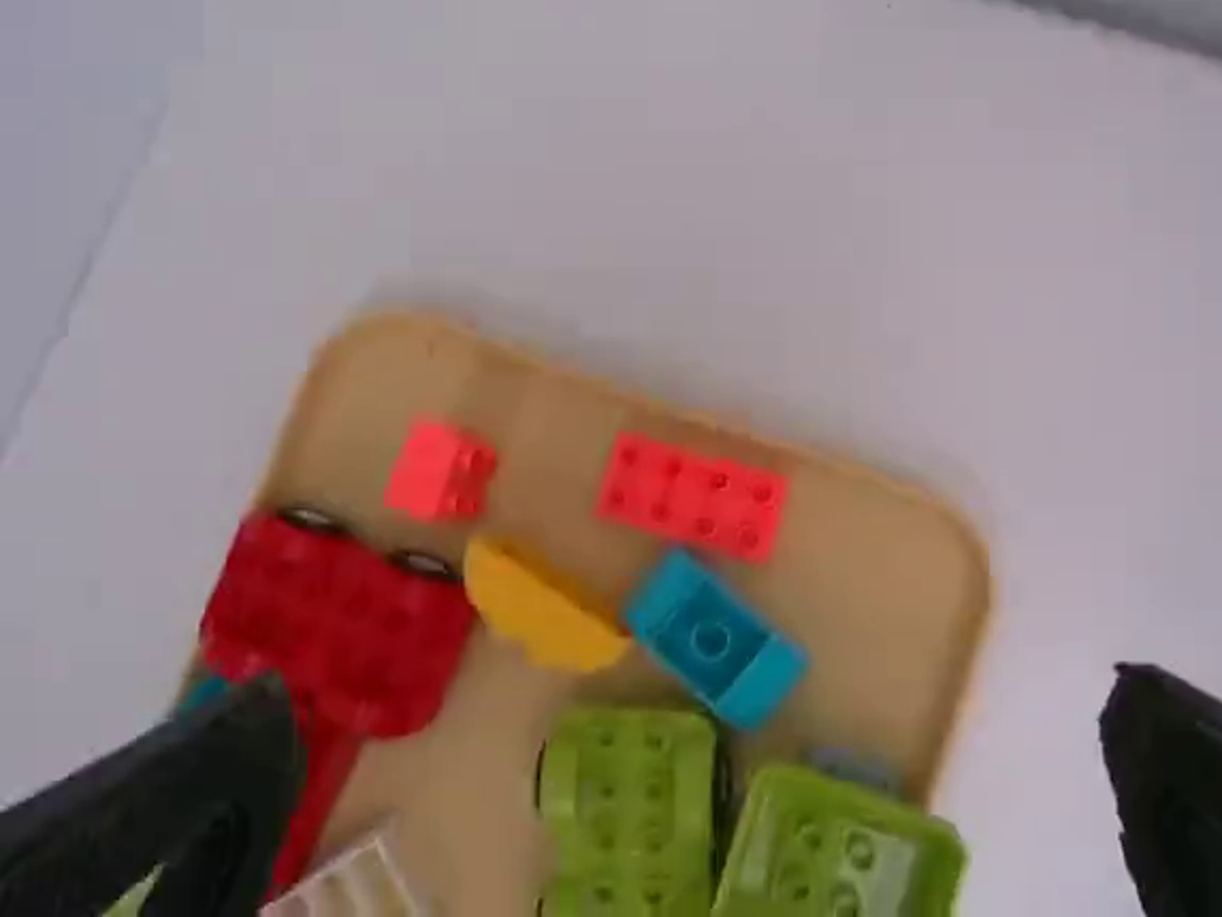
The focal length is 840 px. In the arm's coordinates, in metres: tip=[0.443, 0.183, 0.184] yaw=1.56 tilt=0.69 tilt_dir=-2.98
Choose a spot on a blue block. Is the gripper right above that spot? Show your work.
Blue block: at (717, 640)
Spot straight below the gripper: (786, 640)
Error right in the picture ≈ -0.023 m
Error up in the picture ≈ 0.000 m
Picture right, in the arm's axes = (cos(yaw), sin(yaw)) = (cos(1.56), sin(1.56)) = (0.011, 1.000)
Picture up, in the arm's axes = (-sin(yaw), cos(yaw)) = (-1.000, 0.011)
Move = error right * picture right + error up * picture up = -0.023 * (0.011, 1.000) + 0.000 * (-1.000, 0.011) = (0.000, -0.023) m
New position = tip + move = (0.443, 0.183) + (0.000, -0.023) = (0.443, 0.160) m
Distance to move = sqrt(0.000^2 + (-0.023)^2) = 0.023 m
Lined up (within 0.02 m)? 0.023 >= 0.02, so no
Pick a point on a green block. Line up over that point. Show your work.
Green block: at (841, 854)
Spot straight below the gripper: (786, 640)
Error right in the picture ≈ 0.016 m
Error up in the picture ≈ -0.064 m
Picture right, in the arm's axes = (cos(yaw), sin(yaw)) = (cos(1.56), sin(1.56)) = (0.011, 1.000)
Picture up, in the arm's axes = (-sin(yaw), cos(yaw)) = (-1.000, 0.011)
Move = error right * picture right + error up * picture up = 0.016 * (0.011, 1.000) + (-0.064) * (-1.000, 0.011) = (0.064, 0.015) m
New position = tip + move = (0.443, 0.183) + (0.064, 0.015) = (0.507, 0.198) m
Distance to move = sqrt(0.064^2 + 0.015^2) = 0.066 m
Lined up before the move (within 0.02 m)? 0.066 >= 0.02, so no
